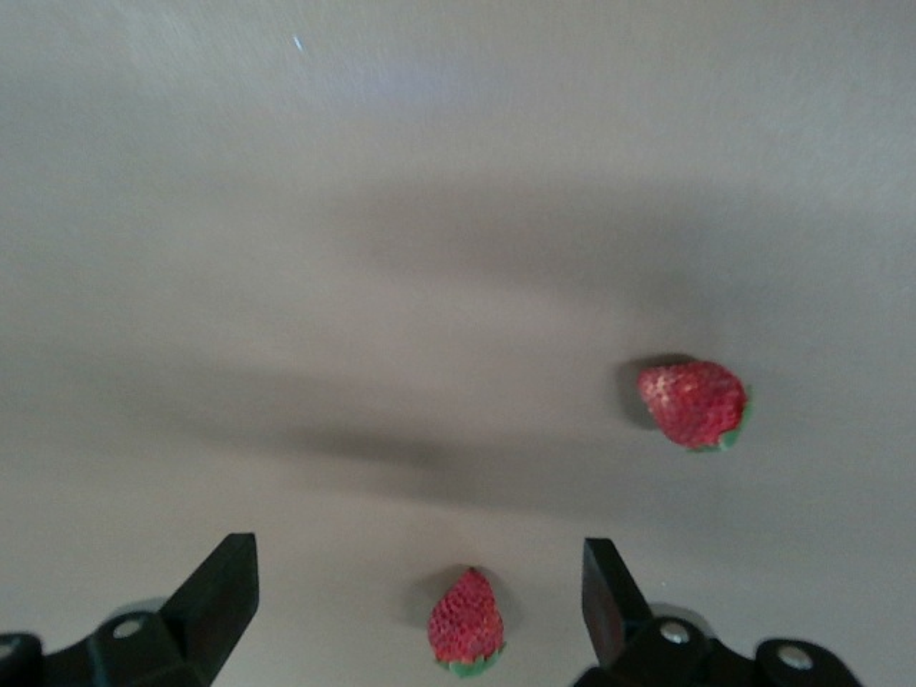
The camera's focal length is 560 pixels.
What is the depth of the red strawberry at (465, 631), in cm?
21.6
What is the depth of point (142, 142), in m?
0.172
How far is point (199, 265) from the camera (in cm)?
18.6
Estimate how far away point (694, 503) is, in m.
0.223
